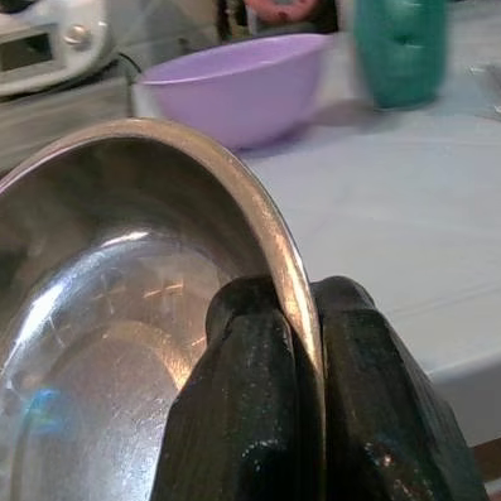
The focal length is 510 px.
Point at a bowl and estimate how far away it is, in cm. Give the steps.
Position in the image: (245, 94)
Endpoints: (160, 111), (318, 80)
Size in the image = √((318 - 160)² + (111 - 80)²) = 161 px
Actual size ≈ 11.1 cm
Distance = focal length · actual size / size in the image = 510 · 11.1 / 161 = 35.2 cm
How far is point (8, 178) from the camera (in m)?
0.151
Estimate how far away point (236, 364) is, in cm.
6.6
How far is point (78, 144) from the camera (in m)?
0.133
